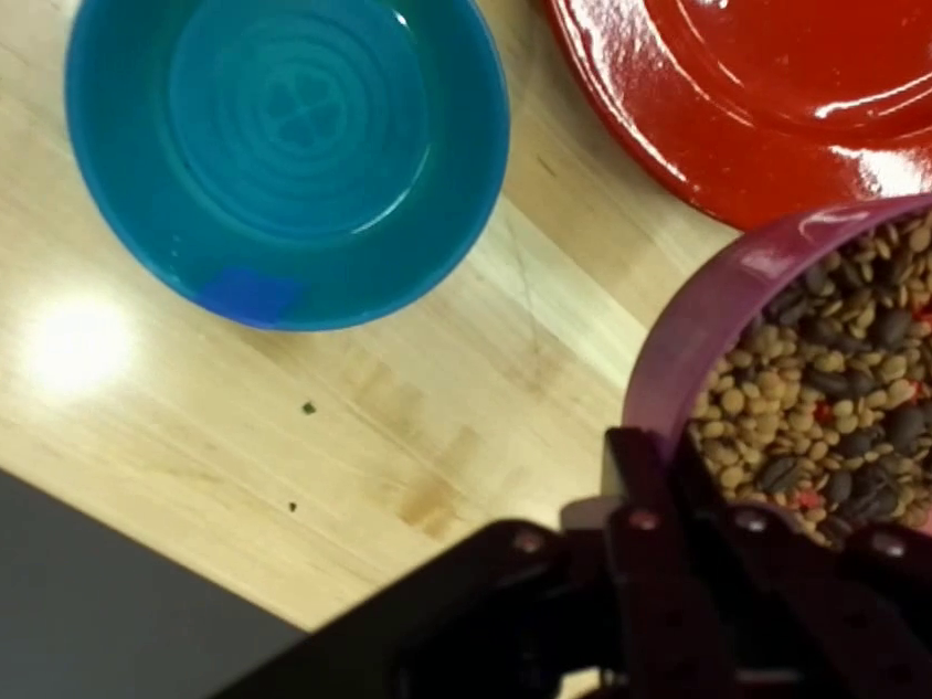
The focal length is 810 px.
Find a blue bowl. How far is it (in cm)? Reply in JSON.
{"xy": [292, 123], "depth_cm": 26.9}
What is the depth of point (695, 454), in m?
0.154
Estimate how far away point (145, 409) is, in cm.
30.8
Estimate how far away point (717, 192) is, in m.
0.292
